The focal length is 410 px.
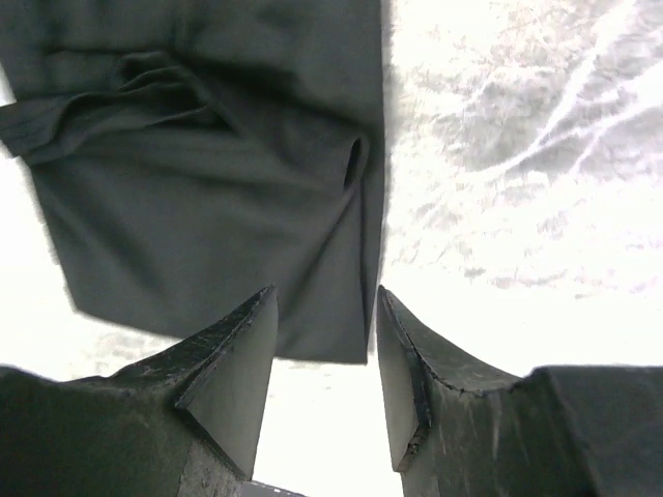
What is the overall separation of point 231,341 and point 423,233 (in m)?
0.14

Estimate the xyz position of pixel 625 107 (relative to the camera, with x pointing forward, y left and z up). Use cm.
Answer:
(15.7, -11.1, 5.4)

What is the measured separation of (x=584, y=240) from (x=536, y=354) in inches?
3.25

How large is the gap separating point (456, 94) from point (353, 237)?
8.6 centimetres

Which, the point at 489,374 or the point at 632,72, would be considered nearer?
the point at 489,374

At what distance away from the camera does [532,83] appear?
0.16m

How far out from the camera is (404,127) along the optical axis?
182mm

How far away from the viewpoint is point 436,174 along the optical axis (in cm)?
19.1

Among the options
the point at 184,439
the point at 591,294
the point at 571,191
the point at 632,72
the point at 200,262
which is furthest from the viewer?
the point at 200,262

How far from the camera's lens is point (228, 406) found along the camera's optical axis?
87mm

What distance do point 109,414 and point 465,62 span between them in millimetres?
166

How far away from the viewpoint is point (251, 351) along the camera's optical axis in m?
0.11

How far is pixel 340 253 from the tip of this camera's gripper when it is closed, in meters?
0.08

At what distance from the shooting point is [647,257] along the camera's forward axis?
0.621 ft

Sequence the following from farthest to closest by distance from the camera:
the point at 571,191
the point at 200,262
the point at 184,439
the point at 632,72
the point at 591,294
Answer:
the point at 200,262, the point at 591,294, the point at 571,191, the point at 632,72, the point at 184,439

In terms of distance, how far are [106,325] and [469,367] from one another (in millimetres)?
340

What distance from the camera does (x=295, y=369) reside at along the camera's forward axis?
306 mm

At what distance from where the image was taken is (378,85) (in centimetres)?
17.0

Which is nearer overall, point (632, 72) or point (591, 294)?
point (632, 72)

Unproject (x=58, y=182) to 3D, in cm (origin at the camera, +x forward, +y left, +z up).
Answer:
(22.9, 16.0, 3.6)

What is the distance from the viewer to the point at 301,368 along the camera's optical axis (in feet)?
0.99

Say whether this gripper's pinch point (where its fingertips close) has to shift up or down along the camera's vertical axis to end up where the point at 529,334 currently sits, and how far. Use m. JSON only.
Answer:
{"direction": "down", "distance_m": 0.033}

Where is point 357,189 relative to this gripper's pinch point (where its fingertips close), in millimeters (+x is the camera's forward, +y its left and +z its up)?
(48, -14, 46)

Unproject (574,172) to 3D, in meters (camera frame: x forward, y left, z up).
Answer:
(0.176, -0.102, 0.032)

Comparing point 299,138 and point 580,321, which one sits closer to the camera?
point 299,138

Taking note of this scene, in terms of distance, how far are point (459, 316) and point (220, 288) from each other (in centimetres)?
14.5

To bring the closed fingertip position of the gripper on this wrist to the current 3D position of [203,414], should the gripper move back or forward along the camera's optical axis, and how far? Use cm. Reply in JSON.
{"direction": "back", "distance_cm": 7.7}
